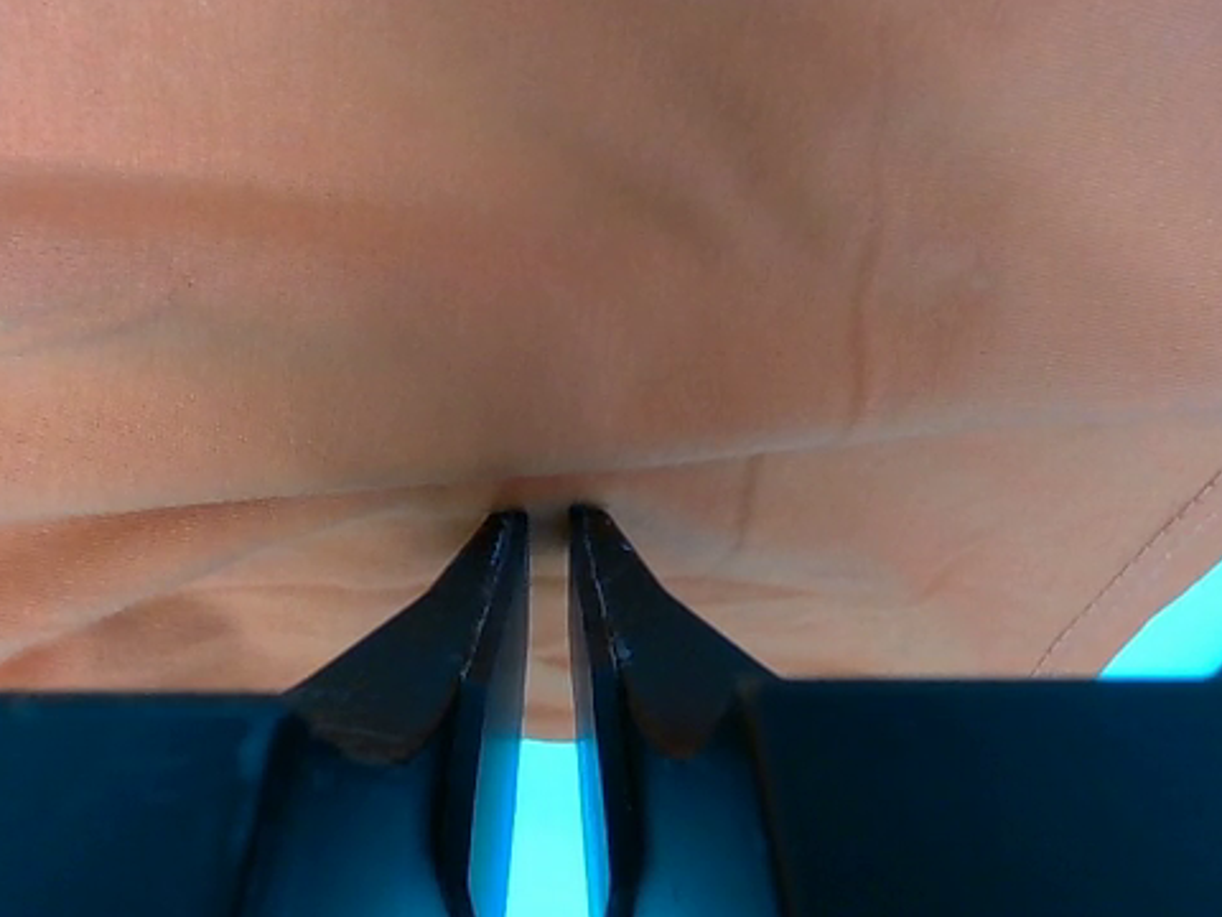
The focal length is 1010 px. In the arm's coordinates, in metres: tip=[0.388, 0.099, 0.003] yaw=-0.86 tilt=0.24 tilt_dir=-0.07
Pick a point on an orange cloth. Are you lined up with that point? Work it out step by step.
Orange cloth: pixel (278, 177)
Where the gripper would land: (542, 523)
Offset right in the picture ≈ -0.027 m
Offset up in the picture ≈ 0.060 m
Picture right, in the arm's axes = (cos(yaw), sin(yaw)) = (cos(-0.86), sin(-0.86)) = (0.652, -0.758)
Picture up, in the arm's axes = (-sin(yaw), cos(yaw)) = (0.758, 0.652)
Move = offset right × picture right + offset up × picture up = -0.027 × (0.652, -0.758) + 0.060 × (0.758, 0.652) = (0.028, 0.060) m
Target = tip + move = (0.388, 0.099) + (0.028, 0.060) = (0.416, 0.159) m
Length of the move = √(0.028² + 0.060²) = 0.066 m
Lined up (within 0.02 m)? 0.066 ≥ 0.02, so no
